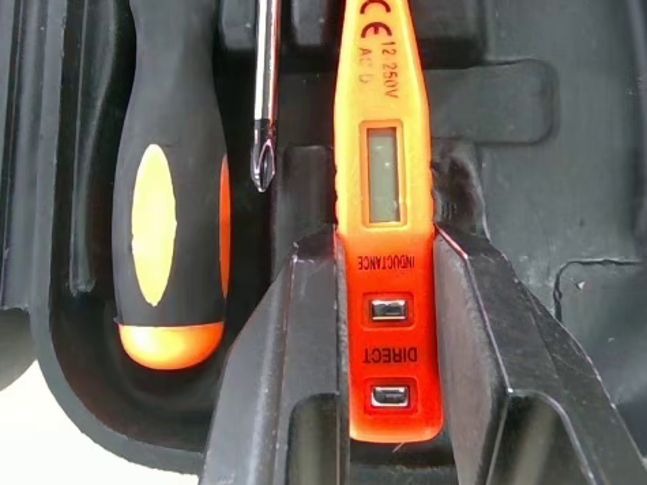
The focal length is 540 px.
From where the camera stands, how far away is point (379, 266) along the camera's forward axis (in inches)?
3.59

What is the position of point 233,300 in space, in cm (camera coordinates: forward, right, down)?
(11.8, -1.9, 1.2)

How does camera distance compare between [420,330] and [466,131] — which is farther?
[466,131]

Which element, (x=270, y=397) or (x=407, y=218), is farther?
(x=407, y=218)

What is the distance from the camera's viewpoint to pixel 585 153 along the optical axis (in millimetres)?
112

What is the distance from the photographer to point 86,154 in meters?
0.112

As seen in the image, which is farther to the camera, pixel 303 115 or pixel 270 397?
pixel 303 115

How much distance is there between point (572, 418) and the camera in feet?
0.184

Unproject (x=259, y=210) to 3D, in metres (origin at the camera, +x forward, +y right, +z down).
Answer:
(0.117, -0.014, -0.007)

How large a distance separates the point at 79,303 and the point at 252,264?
0.118ft

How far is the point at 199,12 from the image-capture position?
112 mm

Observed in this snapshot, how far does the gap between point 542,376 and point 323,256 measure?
0.038 metres

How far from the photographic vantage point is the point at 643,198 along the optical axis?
0.358ft

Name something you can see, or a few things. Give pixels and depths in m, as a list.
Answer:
- slim orange tester screwdriver (375,90): 0.096 m

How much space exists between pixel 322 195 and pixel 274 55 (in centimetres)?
3.1

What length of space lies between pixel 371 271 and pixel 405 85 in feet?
0.112

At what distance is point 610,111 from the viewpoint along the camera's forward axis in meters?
0.111

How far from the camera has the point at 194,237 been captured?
0.106 meters
